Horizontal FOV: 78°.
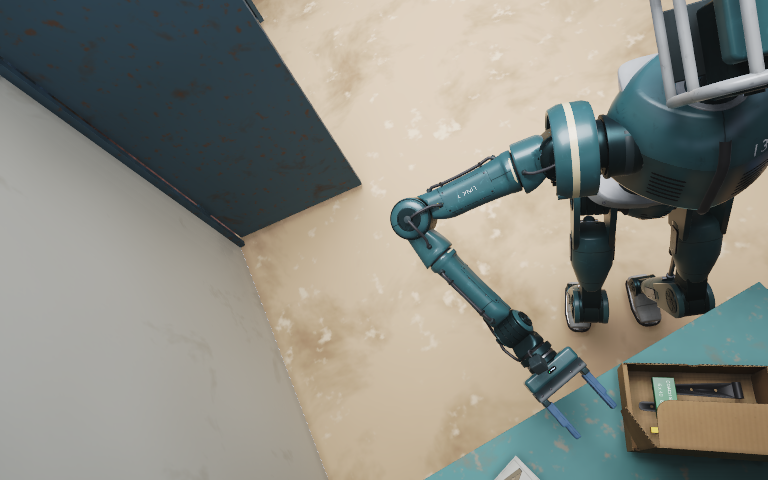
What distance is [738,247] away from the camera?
183.5cm

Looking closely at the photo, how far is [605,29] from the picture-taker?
243.9 cm

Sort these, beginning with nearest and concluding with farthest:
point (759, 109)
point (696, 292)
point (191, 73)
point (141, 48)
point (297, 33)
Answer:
point (759, 109), point (696, 292), point (141, 48), point (191, 73), point (297, 33)

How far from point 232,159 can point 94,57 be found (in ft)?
2.117

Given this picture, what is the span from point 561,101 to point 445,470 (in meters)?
1.876

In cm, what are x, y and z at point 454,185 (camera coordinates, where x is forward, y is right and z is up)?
(94.0, 13.9, 10.7)

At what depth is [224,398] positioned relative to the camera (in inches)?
61.14

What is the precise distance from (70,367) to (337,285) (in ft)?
4.335

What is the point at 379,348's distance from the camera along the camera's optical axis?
2091 millimetres

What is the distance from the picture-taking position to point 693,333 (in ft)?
3.512

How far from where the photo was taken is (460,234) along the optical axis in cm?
220.3

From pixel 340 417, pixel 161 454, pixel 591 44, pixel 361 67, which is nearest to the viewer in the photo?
pixel 161 454

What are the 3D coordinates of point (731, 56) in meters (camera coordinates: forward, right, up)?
(0.598, 0.435, 0.230)

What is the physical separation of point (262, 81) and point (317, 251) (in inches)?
35.81

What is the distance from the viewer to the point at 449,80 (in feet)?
8.541

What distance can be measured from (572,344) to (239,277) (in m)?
1.506

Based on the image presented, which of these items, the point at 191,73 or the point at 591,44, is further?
the point at 591,44

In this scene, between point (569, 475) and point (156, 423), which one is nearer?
point (569, 475)

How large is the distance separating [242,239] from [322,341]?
77.2cm

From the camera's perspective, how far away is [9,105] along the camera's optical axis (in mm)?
1382

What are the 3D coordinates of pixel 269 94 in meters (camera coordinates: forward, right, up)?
(1.820, -0.436, 0.554)

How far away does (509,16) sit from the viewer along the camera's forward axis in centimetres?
266.7
